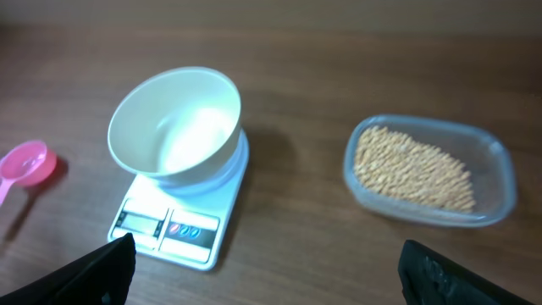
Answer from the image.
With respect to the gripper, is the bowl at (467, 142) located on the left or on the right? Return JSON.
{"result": "right"}
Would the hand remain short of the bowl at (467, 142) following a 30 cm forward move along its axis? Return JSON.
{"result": false}
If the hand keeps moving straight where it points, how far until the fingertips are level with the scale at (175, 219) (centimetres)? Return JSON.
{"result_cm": 21.0}
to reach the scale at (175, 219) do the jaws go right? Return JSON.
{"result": false}
